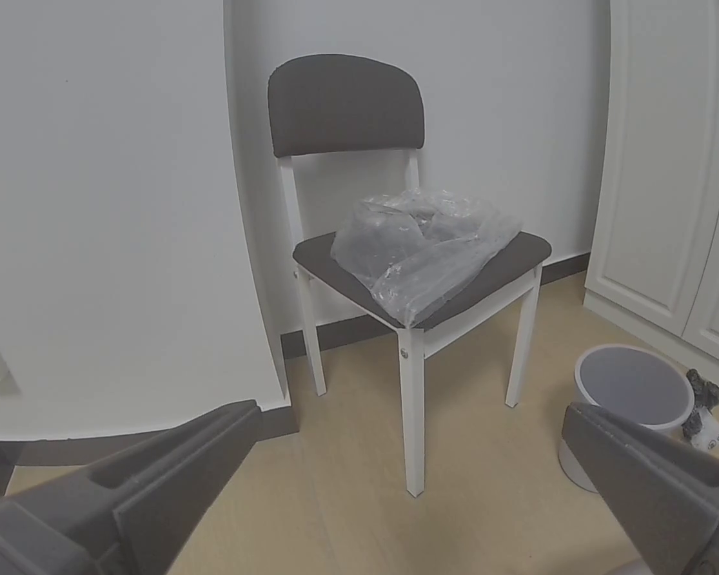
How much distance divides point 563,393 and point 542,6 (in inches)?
47.75

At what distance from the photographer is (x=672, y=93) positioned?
54.6cm

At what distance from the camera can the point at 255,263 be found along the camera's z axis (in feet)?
2.268

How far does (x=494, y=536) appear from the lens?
50.4 cm

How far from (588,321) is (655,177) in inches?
21.53

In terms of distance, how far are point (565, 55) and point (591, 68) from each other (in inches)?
6.64

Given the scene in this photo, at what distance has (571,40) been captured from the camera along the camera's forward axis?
82.9cm

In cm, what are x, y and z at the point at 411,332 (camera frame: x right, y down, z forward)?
(6.5, 5.8, 42.1)

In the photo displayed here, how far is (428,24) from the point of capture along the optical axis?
71.9 centimetres

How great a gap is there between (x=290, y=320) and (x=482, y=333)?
0.606 metres

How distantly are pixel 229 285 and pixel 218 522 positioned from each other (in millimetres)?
470

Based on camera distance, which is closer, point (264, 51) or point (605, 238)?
point (264, 51)

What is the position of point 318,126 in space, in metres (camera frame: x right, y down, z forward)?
(-0.087, -0.309, 0.602)

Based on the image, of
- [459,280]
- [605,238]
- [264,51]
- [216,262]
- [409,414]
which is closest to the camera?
[459,280]

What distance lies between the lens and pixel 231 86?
0.546 meters

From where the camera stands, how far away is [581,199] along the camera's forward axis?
1158 mm

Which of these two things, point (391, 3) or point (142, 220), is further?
point (391, 3)

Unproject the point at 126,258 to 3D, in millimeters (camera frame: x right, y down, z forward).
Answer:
(-399, -39, 518)

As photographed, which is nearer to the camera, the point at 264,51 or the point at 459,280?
the point at 459,280

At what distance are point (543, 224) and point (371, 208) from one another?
0.890 metres

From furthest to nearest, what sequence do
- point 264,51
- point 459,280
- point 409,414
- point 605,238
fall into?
point 605,238 > point 264,51 > point 409,414 > point 459,280

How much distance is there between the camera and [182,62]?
1.362ft

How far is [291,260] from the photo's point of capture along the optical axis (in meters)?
0.901
